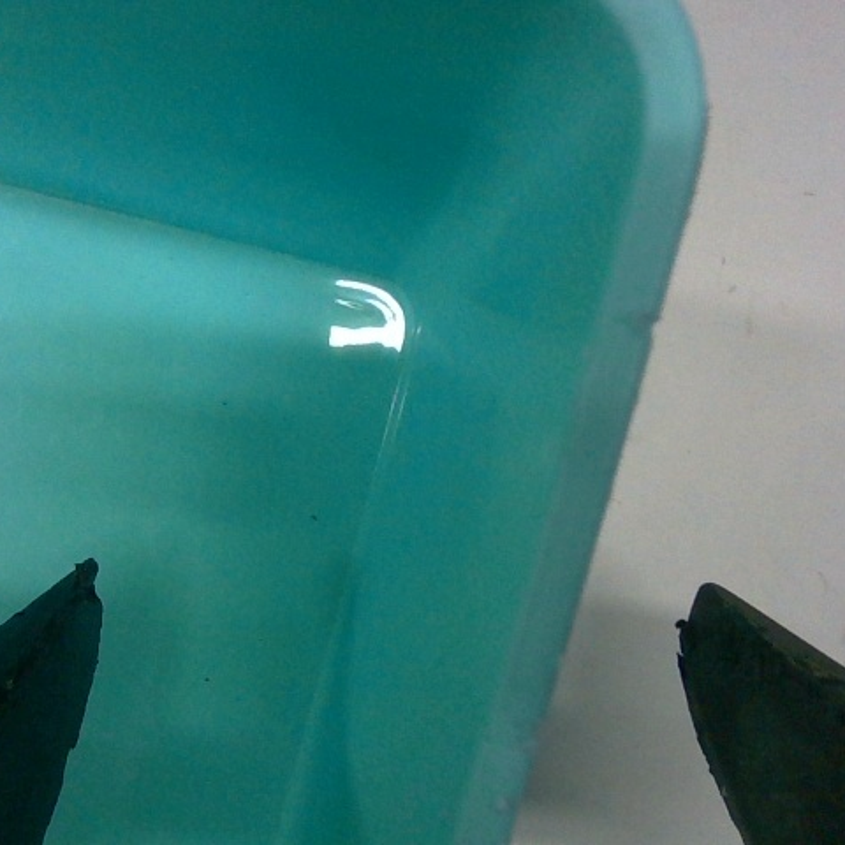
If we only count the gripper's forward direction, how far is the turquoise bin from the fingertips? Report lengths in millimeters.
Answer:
61
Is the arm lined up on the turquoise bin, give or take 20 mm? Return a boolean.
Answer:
false
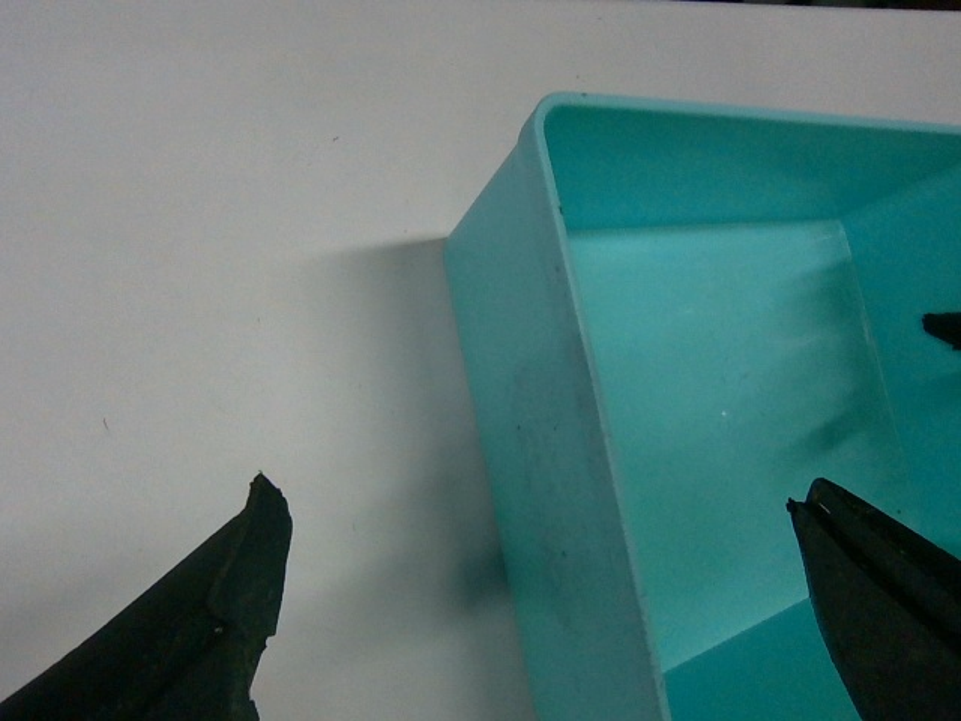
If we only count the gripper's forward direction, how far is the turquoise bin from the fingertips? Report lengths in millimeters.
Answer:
238
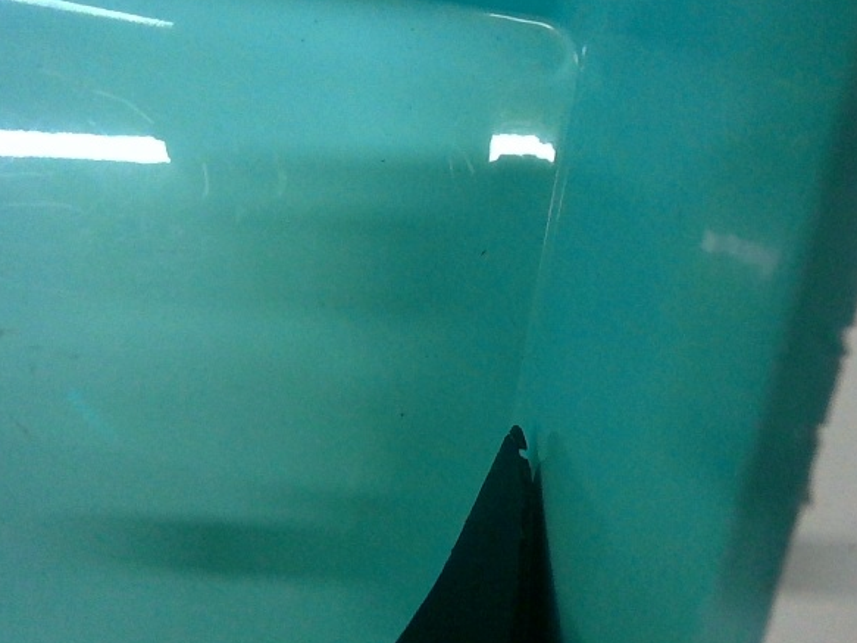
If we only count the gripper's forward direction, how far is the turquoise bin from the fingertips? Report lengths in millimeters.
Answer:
43
